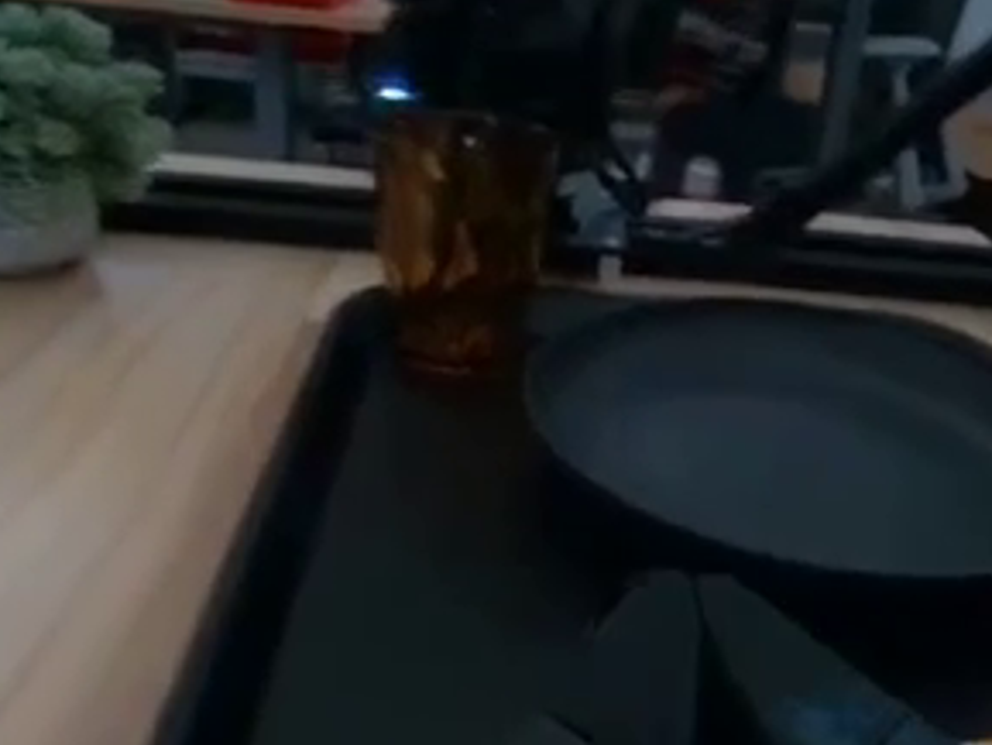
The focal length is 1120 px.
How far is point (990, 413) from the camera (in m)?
0.519
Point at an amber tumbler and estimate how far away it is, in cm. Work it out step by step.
Position in the image: (458, 242)
Edge pixels: (465, 111), (465, 372)
Apparent span = 372 − 111 = 261 px
Actual span ≈ 12.7 cm
Distance from the camera = focal length × actual span / apparent span = 1120 × 12.7 / 261 = 54.5 cm
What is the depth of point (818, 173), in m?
0.681
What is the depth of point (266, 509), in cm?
38.9
